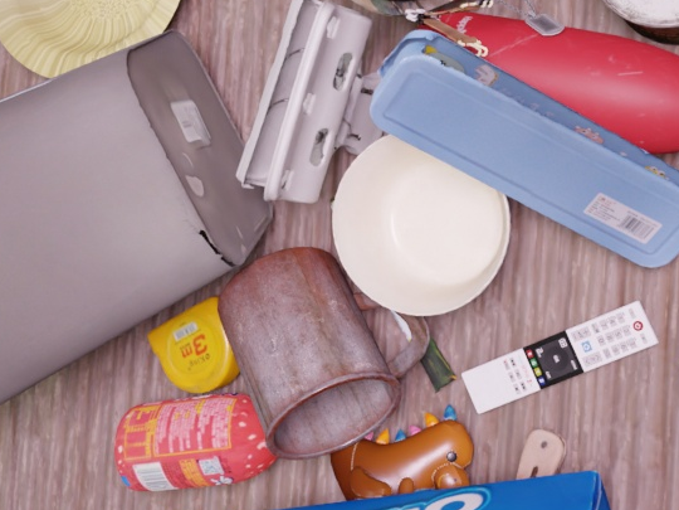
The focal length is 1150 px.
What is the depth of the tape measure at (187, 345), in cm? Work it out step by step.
Edge pixels: (180, 313), (215, 389)
Physical span ≈ 5.9 cm
Span in pixels = √((215 − 180)² + (389 − 313)²) = 84 px
Distance from the camera = focal length × physical span ÷ span in pixels = 1150 × 5.9 ÷ 84 = 80.8 cm
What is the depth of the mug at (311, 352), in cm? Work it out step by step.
Edge pixels: (283, 249), (357, 441)
Physical span ≈ 13.2 cm
Span in pixels = √((357 − 283)² + (441 − 249)²) = 206 px
Distance from the camera = focal length × physical span ÷ span in pixels = 1150 × 13.2 ÷ 206 = 73.7 cm
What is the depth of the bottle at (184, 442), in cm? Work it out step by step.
Edge pixels: (114, 451), (265, 434)
Physical span ≈ 10.4 cm
Span in pixels = √((265 − 114)² + (451 − 434)²) = 152 px
Distance from the camera = focal length × physical span ÷ span in pixels = 1150 × 10.4 ÷ 152 = 78.7 cm
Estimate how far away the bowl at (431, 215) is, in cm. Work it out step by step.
Edge pixels: (335, 193), (496, 275)
Physical span ≈ 11.6 cm
Span in pixels = √((496 − 335)² + (275 − 193)²) = 181 px
Distance from the camera = focal length × physical span ÷ span in pixels = 1150 × 11.6 ÷ 181 = 73.7 cm
